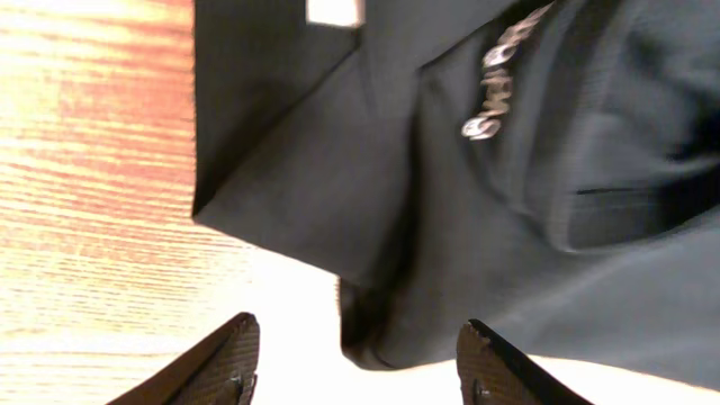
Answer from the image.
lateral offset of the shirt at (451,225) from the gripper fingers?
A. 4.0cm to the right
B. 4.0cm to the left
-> A.
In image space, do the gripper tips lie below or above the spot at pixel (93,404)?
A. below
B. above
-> B.
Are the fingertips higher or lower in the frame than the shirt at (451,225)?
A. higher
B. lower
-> B.
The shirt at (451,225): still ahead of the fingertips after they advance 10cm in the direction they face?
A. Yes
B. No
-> B.
